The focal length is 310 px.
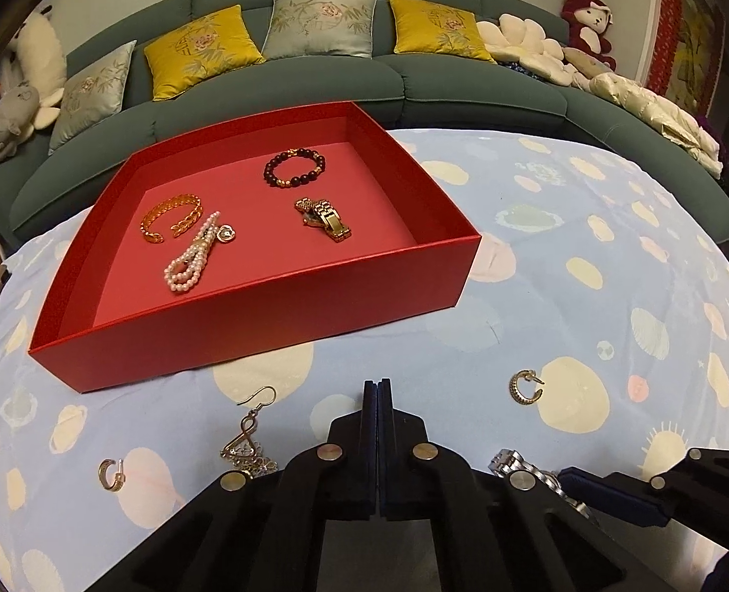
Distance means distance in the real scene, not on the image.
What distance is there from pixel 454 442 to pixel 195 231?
227 millimetres

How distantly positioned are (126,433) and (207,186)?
22.7cm

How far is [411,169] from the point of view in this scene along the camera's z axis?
0.18 m

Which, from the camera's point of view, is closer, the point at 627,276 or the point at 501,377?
the point at 501,377

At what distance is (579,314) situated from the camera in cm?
16.4

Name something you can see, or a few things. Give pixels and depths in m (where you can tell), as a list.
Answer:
- dangling earring [248, 428]: 0.123 m
- gold hoop earring [112, 473]
- gold watch [324, 220]: 0.199 m
- dark bead bracelet [294, 167]
- red box [258, 318]: 0.126 m
- gold bangle [171, 218]

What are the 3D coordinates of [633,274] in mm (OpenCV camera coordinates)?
(231, -23, 191)

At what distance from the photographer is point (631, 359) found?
0.460ft

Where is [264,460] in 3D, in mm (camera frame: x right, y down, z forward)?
(-44, 70, 114)

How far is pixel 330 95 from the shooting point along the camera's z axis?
2.291ft

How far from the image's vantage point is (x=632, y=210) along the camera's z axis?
0.27m

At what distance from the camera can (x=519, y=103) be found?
80.6cm

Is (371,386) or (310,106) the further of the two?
(310,106)

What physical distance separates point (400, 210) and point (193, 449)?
19.6 centimetres

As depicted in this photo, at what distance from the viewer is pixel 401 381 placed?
5.50 inches

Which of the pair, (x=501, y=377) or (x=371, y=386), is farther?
(x=501, y=377)

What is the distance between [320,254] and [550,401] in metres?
0.16

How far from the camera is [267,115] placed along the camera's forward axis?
0.26 metres
